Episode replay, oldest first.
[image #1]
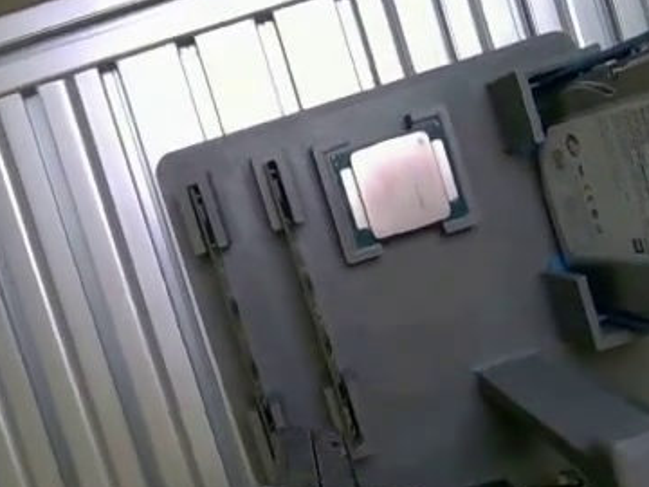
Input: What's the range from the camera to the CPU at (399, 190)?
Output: 329 mm.
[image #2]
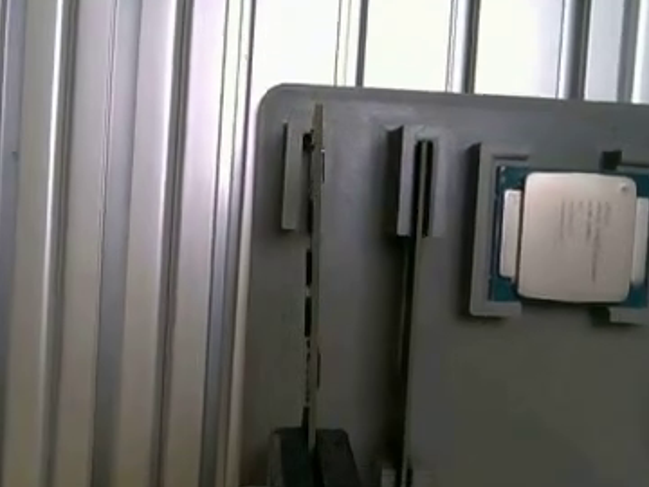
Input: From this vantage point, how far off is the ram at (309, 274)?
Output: 242 mm.
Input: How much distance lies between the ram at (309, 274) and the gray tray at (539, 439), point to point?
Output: 100 mm.
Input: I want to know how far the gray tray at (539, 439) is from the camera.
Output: 256 mm.
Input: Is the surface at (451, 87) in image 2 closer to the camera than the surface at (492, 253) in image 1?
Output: Yep.
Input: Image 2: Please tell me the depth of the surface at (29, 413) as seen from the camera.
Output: 243 mm.
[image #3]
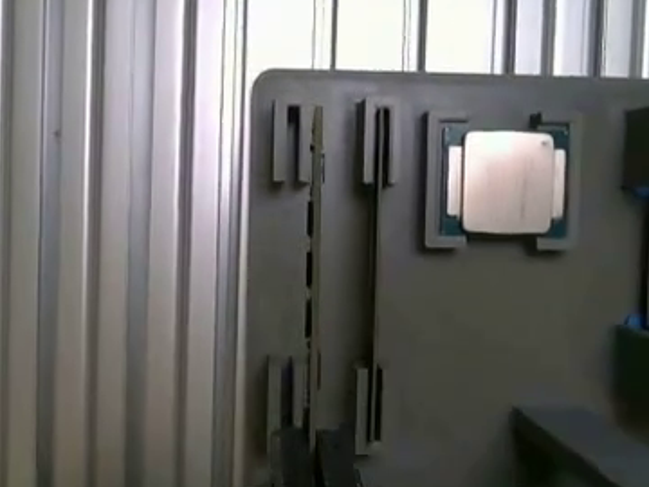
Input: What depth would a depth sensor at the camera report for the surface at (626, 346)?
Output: 314 mm.
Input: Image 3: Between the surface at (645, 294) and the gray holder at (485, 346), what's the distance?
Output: 74 mm.
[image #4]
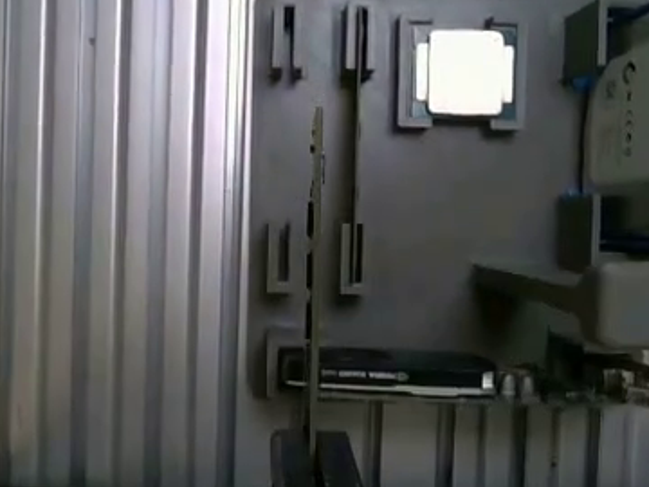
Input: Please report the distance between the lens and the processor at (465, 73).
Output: 365 mm.
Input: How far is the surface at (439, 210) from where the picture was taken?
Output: 378 mm.
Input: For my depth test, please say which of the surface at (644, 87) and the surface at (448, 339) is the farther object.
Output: The surface at (448, 339).
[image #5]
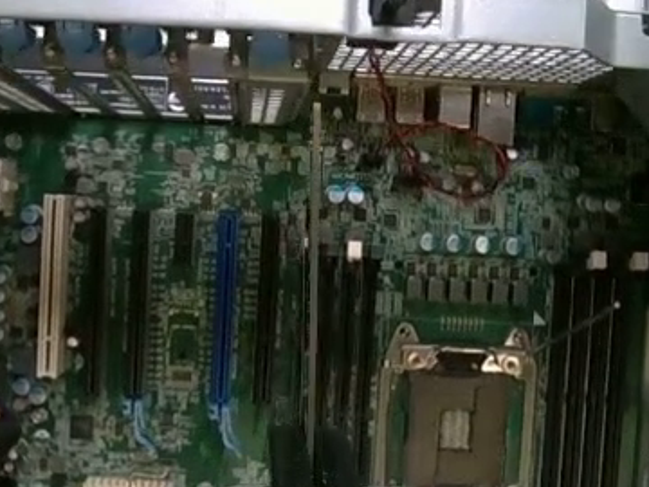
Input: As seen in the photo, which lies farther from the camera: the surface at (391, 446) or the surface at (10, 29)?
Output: The surface at (391, 446).
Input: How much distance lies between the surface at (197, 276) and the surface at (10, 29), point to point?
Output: 158 mm.
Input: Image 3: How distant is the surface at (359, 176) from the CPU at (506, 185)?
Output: 60 mm.
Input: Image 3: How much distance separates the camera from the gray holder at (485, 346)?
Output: 316 mm.
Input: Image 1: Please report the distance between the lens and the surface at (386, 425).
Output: 345 mm.
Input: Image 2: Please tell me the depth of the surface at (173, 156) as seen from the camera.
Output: 249 mm.
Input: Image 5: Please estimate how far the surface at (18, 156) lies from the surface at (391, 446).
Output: 231 mm.
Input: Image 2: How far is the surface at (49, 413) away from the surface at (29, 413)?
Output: 7 mm.
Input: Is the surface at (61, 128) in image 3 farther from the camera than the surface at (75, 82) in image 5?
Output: Yep.
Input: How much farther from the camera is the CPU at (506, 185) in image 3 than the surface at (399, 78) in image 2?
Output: 48 mm.
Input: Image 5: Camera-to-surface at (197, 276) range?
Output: 341 mm.
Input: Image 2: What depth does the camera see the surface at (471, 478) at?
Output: 253 mm.
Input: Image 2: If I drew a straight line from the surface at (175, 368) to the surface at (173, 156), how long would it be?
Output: 76 mm.
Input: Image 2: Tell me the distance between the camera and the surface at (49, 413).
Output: 244 mm.
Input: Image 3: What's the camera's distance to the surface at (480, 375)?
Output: 317 mm.
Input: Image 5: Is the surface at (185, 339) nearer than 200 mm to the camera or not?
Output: Nope.
